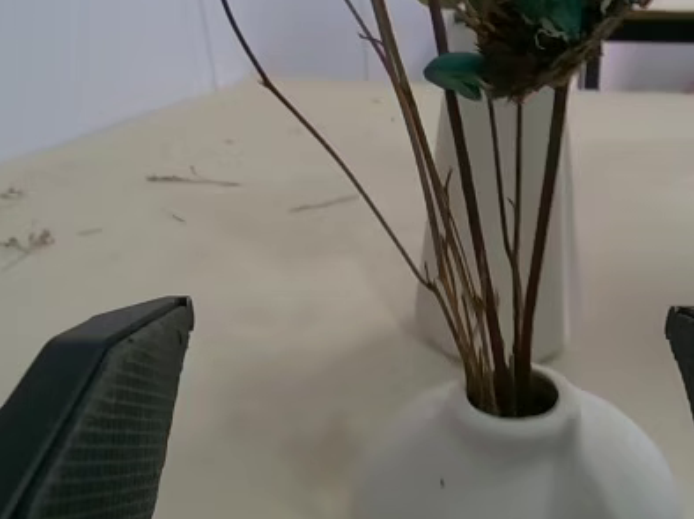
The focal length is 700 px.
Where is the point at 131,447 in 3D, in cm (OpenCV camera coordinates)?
(-2.4, 2.1, 7.9)

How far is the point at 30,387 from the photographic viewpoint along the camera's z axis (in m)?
0.072

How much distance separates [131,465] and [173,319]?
2.4 centimetres

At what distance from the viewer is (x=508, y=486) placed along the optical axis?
0.124m

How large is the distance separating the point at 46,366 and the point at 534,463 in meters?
0.087

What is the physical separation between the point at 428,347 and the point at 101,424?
27.6 centimetres

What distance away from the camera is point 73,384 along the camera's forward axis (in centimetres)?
7.1

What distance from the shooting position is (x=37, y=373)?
0.242ft

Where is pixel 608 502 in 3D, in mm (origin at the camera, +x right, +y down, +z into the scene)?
(48, 45, 123)

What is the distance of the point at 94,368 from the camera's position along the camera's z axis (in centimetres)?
7.4

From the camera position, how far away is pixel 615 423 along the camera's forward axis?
5.32 inches

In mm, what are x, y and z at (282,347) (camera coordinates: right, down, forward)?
(-32, 45, 352)

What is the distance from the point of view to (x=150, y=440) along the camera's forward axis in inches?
3.34

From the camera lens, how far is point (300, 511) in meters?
0.246

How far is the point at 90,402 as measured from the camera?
70 mm
